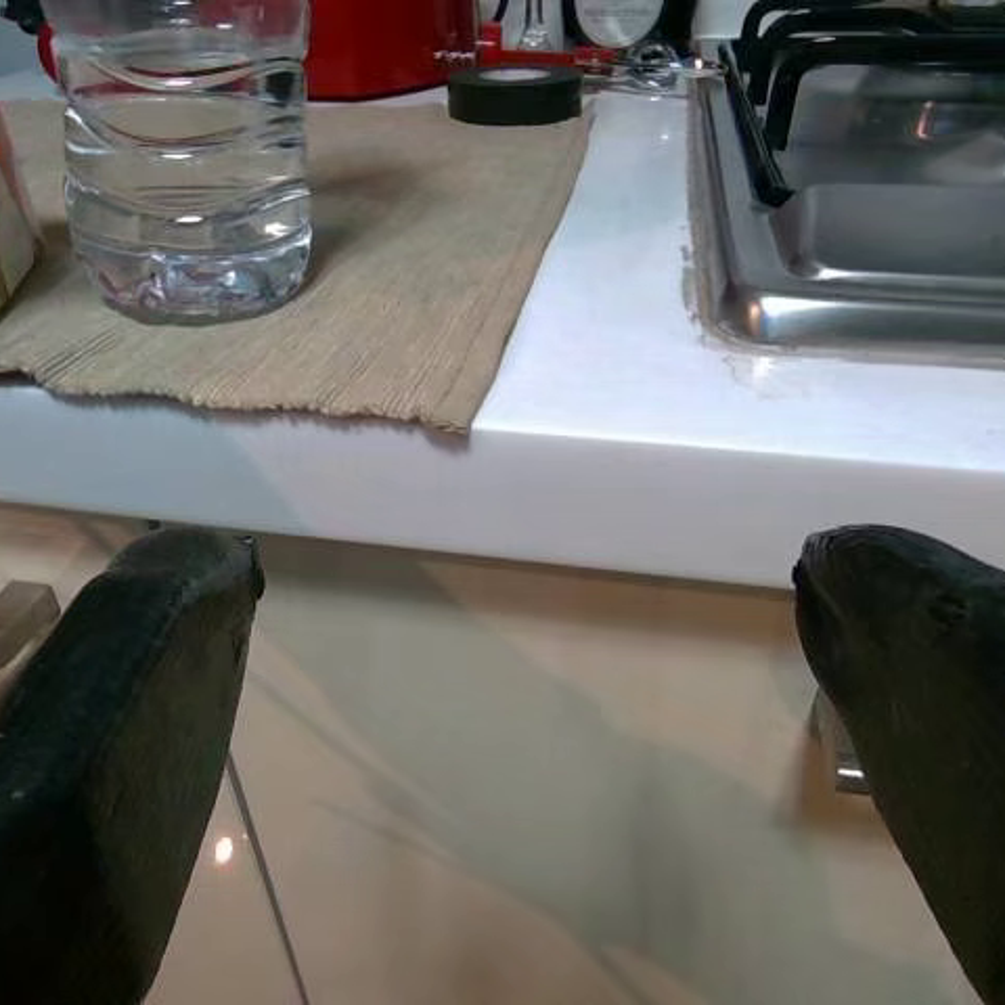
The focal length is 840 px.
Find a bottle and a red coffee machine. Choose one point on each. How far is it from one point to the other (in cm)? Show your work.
Bottle: pixel (189, 225), depth: about 21.6 cm
Red coffee machine: pixel (375, 47), depth: about 48.3 cm
Offset across the image: about 18.8 cm
Depth offset = 48.3 - 21.6 = 26.7 cm
Distance = sqrt(offset across the image^2 + depth offset^2) = sqrt(18.8^2 + 26.7^2) = 32.7 cm
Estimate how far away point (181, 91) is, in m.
0.198
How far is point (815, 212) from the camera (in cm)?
23.7
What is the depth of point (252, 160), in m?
0.220
